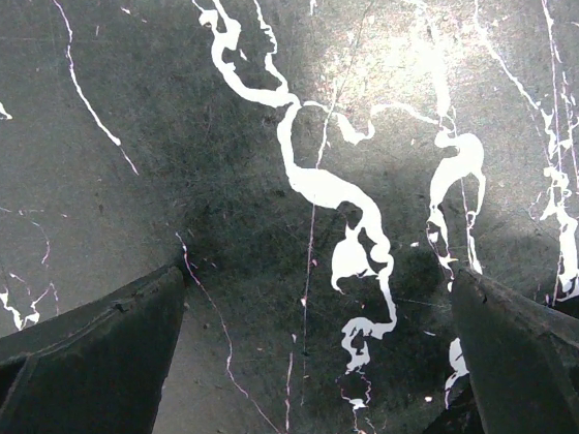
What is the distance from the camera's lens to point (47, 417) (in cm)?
7.5

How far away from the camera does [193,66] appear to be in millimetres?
135

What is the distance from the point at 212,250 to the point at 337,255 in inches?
1.66

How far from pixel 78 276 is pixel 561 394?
0.466 ft

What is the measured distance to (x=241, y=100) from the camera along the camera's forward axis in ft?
0.454

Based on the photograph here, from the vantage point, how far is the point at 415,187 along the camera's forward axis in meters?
0.148

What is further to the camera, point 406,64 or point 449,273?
point 449,273

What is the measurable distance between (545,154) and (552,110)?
15 millimetres

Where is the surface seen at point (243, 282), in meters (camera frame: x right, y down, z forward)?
(-0.015, 0.023, 0.155)

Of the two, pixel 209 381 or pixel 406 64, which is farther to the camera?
pixel 209 381

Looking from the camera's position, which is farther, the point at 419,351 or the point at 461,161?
the point at 419,351

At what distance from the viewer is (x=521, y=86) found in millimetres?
139

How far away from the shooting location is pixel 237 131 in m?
0.141

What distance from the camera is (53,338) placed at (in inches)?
3.38

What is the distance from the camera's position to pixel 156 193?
0.146m

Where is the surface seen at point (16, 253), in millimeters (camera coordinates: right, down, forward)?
(-88, 12, 150)

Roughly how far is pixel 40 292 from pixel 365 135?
0.119 meters

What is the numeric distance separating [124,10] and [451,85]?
3.95 inches

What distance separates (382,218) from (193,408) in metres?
0.099

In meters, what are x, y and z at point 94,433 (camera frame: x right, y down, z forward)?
(-0.039, 0.043, 0.091)

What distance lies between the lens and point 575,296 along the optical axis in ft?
0.530
